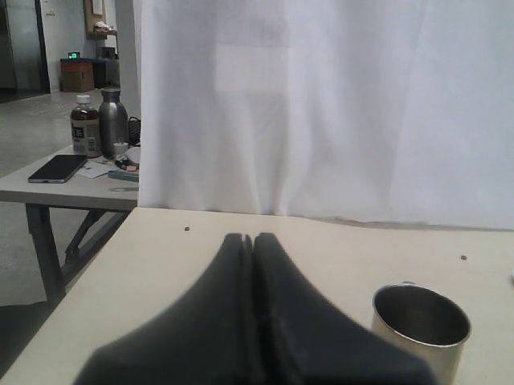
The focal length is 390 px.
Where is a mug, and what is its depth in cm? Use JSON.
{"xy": [414, 318], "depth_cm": 40.2}
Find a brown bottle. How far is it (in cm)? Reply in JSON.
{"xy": [84, 115], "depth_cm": 98.7}
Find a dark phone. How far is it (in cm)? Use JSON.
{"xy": [61, 168], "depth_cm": 90.5}
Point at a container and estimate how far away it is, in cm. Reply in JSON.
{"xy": [113, 112], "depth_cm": 102.0}
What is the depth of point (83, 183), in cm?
84.8
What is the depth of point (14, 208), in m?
2.18
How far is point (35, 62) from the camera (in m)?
4.54
